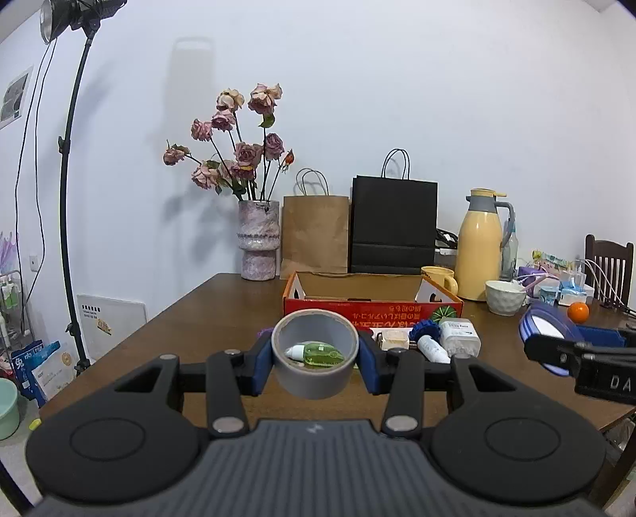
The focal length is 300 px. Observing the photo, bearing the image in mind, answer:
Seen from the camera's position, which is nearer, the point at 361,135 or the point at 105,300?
the point at 361,135

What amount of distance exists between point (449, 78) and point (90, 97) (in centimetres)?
149.5

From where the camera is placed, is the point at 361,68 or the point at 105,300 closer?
the point at 361,68

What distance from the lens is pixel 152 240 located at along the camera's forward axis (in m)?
0.98

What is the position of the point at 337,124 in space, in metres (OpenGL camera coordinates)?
(0.068, 0.457, -0.890)

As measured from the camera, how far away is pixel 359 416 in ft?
0.99

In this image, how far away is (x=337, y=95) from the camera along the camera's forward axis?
87.1 cm

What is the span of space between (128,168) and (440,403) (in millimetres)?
1204

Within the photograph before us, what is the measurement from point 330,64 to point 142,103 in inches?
28.61

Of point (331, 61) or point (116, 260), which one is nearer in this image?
point (331, 61)

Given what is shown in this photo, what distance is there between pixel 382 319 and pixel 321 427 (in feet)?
1.51

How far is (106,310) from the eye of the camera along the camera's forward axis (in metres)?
1.04

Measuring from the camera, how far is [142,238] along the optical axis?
98.4 centimetres

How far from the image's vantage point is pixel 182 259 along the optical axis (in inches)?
39.14

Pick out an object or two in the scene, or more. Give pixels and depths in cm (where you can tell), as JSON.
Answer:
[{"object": "white tube", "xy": [433, 350], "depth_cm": 41.1}, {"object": "brown bag", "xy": [316, 235], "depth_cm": 89.3}, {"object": "yellow thermos", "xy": [481, 247], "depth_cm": 71.2}, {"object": "black bag", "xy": [394, 223], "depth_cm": 83.7}, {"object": "open red cardboard box", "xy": [372, 308], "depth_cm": 49.7}, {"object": "small green bottle", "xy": [318, 354]}]

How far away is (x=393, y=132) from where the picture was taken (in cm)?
88.8

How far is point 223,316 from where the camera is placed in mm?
587

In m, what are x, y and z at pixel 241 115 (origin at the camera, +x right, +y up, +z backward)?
(-0.256, 0.503, -0.893)
